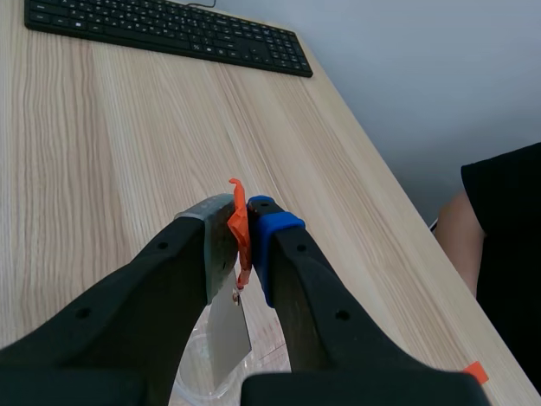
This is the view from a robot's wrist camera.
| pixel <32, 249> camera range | 26 cm |
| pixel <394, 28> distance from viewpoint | 63 cm |
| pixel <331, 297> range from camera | 7 cm |
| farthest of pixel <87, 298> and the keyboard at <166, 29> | the keyboard at <166, 29> |
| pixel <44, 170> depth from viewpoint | 30 cm |
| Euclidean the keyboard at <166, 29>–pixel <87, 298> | 50 cm |
